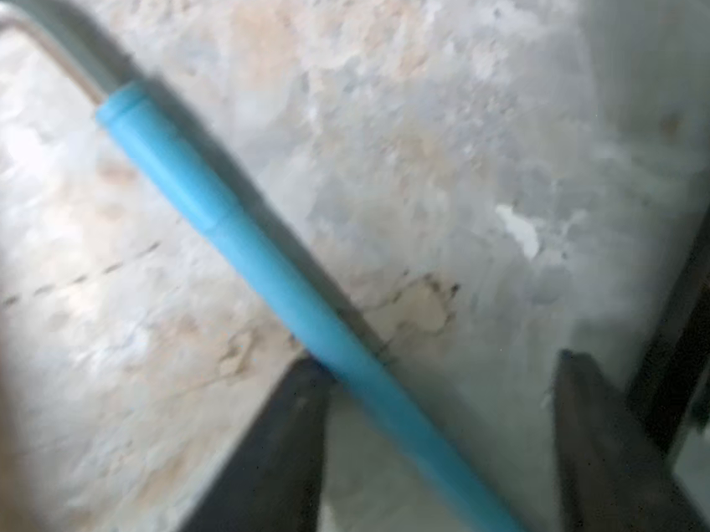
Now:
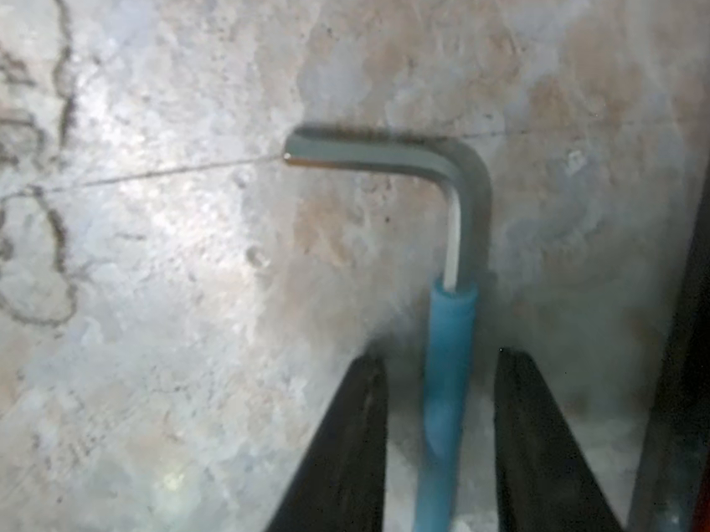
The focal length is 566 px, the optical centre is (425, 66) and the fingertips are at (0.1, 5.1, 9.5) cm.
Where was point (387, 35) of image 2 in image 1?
out of view
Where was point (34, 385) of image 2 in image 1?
out of view
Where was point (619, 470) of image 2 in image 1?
[687, 211]
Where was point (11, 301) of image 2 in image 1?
out of view
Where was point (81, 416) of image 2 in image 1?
out of view
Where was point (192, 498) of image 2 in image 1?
[276, 105]
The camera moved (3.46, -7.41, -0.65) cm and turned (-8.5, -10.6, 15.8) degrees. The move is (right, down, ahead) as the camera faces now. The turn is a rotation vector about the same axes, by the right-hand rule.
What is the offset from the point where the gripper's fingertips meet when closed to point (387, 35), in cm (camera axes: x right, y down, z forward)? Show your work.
In image 1: out of view, so can't triangulate
Depth: about 8.1 cm
Right of the camera = (x - centre x) * depth / focal length = (387 - 425) * 8.1 / 566 = -0.5 cm
Down from the camera = (y - centre y) * depth / focal length = (35 - 66) * 8.1 / 566 = -0.4 cm
Offset = (right, down, depth) - fingertips = (-0.5, -0.4, 8.1) - (0.1, 5.1, 9.5) = (-0.6, -5.5, -1.4) cm
Would the fingertips close on that exact spot? no
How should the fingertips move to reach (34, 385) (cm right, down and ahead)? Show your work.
In image 1: out of view, so can't triangulate
Depth: about 9.2 cm
Right of the camera: about -6.4 cm
Down from the camera: about 4.9 cm
Offset = (right, down, depth) - fingertips = (-6.4, 4.9, 9.2) - (0.1, 5.1, 9.5) = (-6.5, -0.2, -0.3) cm
Would the fingertips close on that exact spot? no
